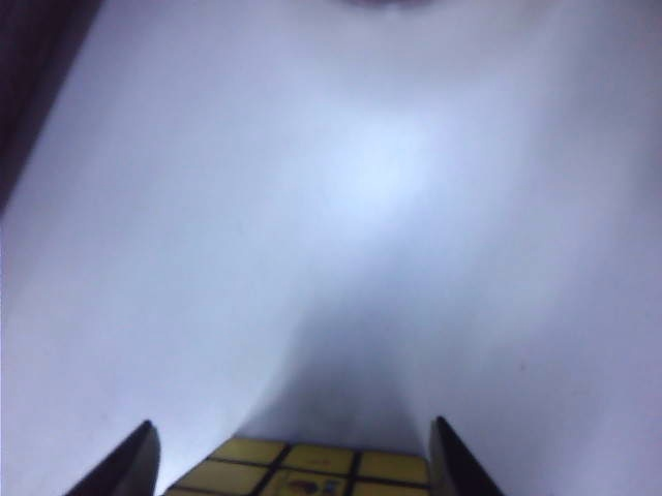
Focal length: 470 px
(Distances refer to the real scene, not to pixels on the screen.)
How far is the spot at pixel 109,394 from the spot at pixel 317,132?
10.1 centimeters or so.
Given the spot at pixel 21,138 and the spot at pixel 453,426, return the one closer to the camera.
The spot at pixel 453,426 sits closer.
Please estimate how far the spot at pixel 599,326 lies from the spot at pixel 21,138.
It comes to 18.0 centimeters.
